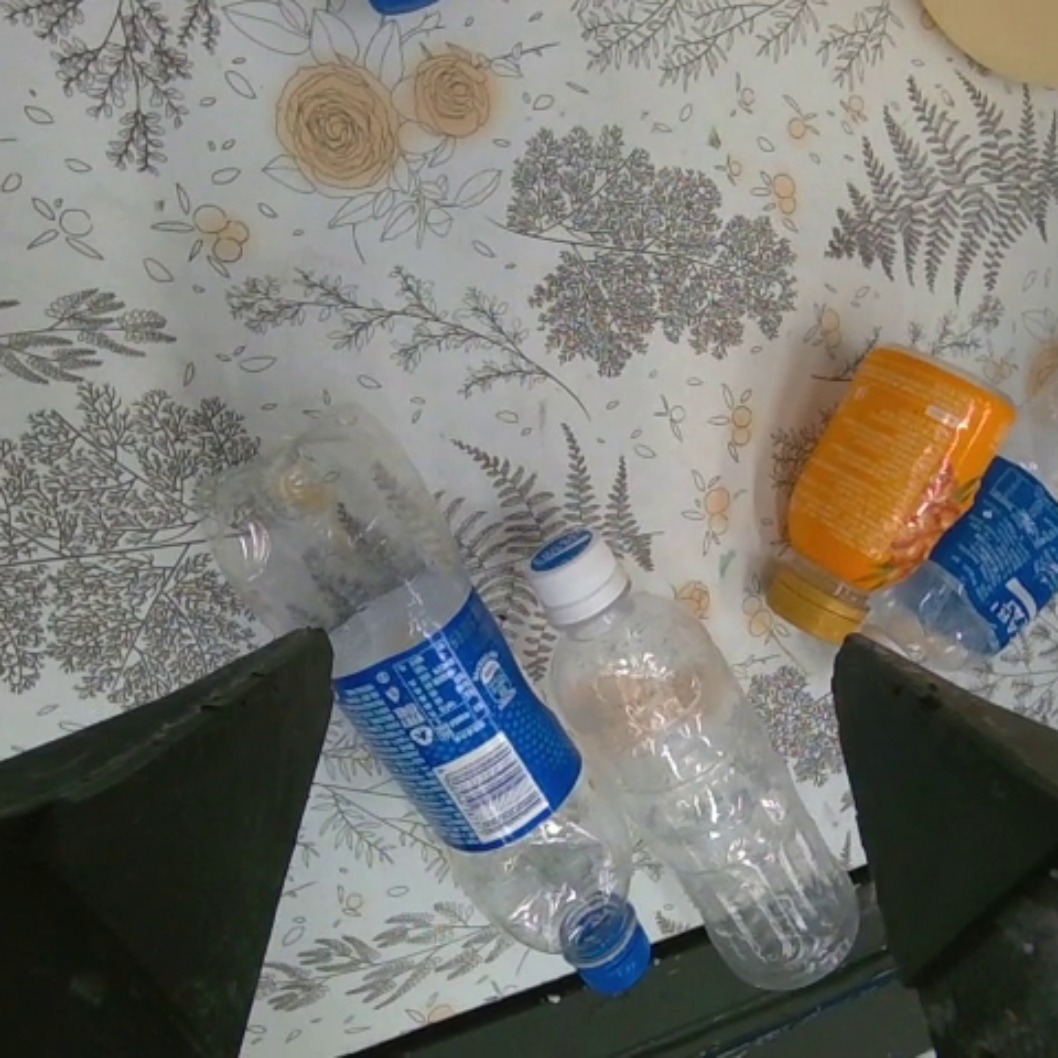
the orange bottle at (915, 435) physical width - 5.7 centimeters.
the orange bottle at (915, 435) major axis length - 11.7 centimeters.
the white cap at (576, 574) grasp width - 2.8 centimeters.
